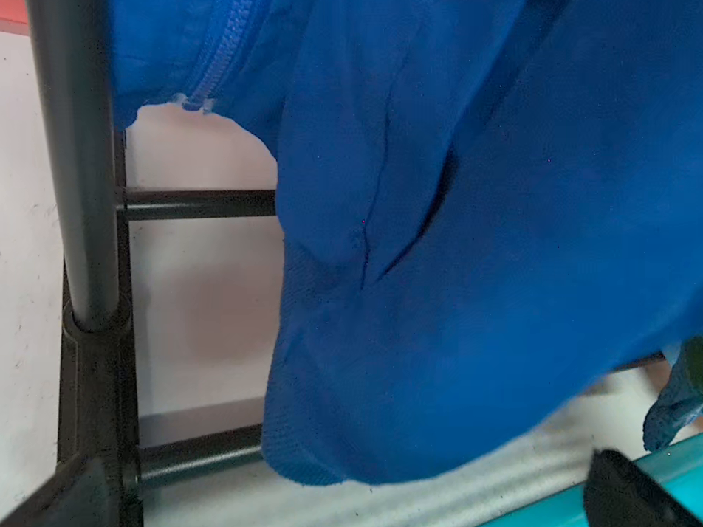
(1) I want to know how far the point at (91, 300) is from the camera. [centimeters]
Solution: 24.6 centimeters
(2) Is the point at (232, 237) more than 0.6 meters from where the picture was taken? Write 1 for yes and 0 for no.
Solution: 0
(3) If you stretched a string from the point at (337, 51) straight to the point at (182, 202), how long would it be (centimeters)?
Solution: 24.4 centimeters
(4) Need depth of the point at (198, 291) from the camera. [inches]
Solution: 13.4 inches
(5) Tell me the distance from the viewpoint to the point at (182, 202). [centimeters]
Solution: 34.0 centimeters
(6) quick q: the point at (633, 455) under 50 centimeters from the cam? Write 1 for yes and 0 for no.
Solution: 1
